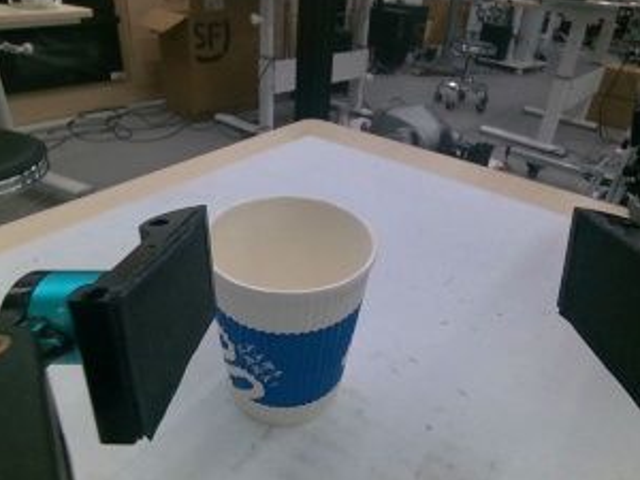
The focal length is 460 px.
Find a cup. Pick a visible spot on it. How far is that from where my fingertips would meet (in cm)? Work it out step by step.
Where the fingertips would meet: at (385, 258), depth ~ 11.4 cm
Cup: at (293, 252), depth ~ 24.0 cm
Ahead = object depth - fingertip depth = 24.0 - 11.4 = 12.6 cm
Right of the fingertips ~ -3.7 cm
Down from the fingertips ~ 0.6 cm
Total distance = sqrt(ahead**2 + right**2 + down**2) = sqrt(12.6**2 + (-3.7)**2 + 0.6**2) = 13.1 cm
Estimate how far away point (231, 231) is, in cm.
22.0
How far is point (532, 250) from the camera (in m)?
0.39
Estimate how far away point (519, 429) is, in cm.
23.5
